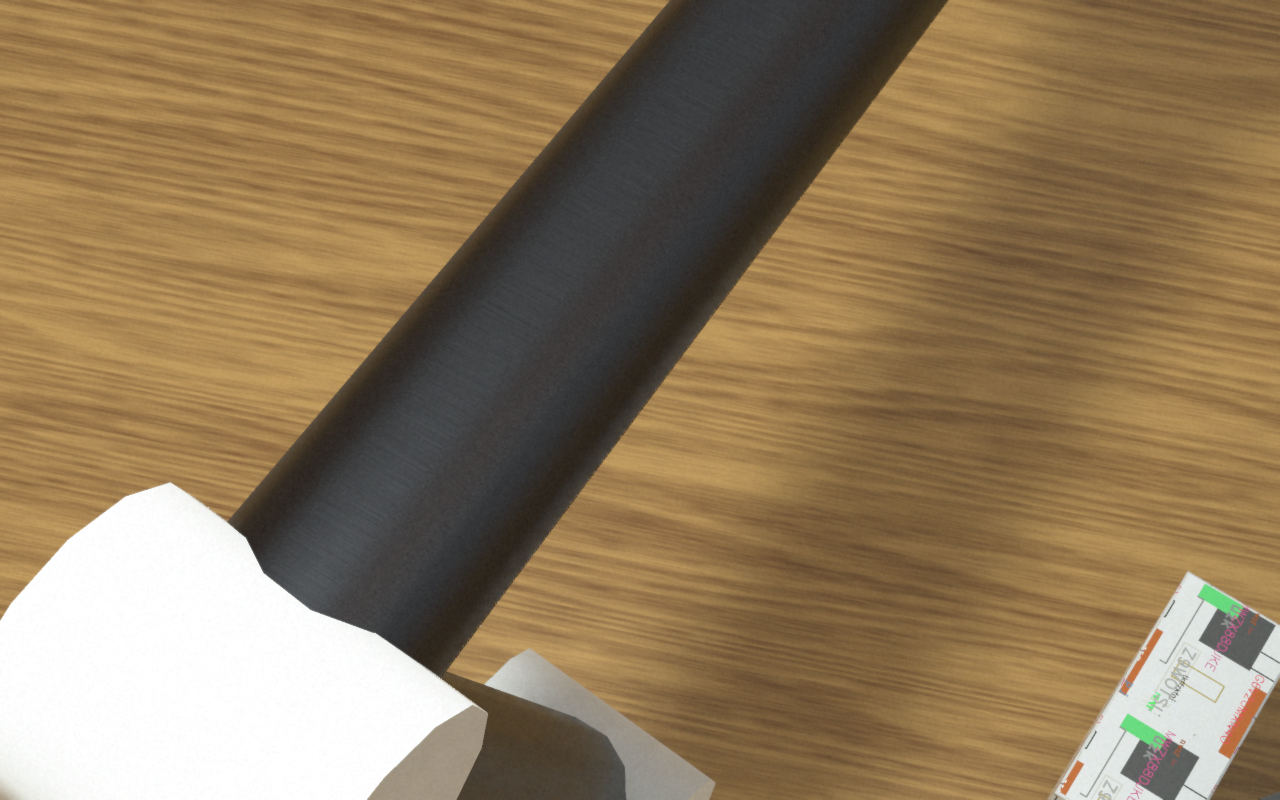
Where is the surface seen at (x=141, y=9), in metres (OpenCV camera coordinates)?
(-0.220, -0.173, 1.077)

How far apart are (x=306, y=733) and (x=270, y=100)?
686 mm

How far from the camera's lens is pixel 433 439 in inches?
17.71

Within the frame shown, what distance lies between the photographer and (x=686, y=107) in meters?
0.50

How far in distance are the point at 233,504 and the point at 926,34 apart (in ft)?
1.20

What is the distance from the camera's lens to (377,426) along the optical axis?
1.480 ft

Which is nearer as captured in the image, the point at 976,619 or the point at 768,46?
the point at 768,46

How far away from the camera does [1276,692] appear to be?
0.95 m

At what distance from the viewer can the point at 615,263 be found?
1.571 feet

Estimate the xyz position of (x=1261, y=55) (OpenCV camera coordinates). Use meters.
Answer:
(0.274, -0.152, 1.072)

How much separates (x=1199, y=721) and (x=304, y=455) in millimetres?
397

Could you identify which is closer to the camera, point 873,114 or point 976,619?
point 976,619

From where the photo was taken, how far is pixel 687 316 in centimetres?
49.2

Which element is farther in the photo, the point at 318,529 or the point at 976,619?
the point at 976,619

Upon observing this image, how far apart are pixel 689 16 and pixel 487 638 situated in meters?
0.48

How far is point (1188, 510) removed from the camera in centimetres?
98.4

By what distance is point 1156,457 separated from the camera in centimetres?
99.3

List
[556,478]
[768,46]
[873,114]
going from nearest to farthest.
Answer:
[556,478] < [768,46] < [873,114]

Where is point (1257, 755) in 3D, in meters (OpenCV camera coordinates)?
(0.239, 0.138, 0.943)

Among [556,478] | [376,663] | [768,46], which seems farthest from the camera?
[768,46]

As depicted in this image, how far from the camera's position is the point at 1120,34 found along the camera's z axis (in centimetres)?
107.6

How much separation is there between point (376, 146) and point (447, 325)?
1.953 feet

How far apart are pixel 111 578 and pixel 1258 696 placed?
0.45 m
